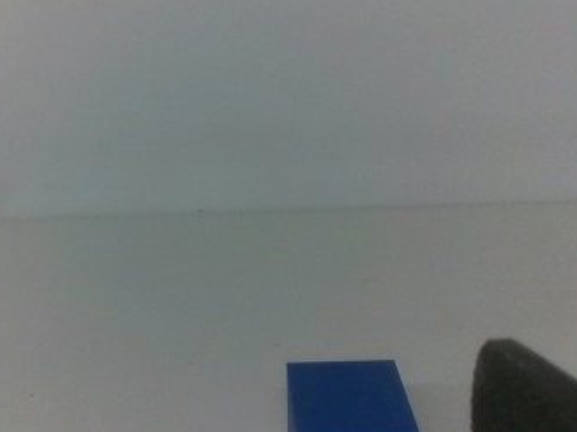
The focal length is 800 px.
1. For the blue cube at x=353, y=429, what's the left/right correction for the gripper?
right 6cm
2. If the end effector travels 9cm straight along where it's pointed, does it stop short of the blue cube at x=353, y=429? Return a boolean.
true
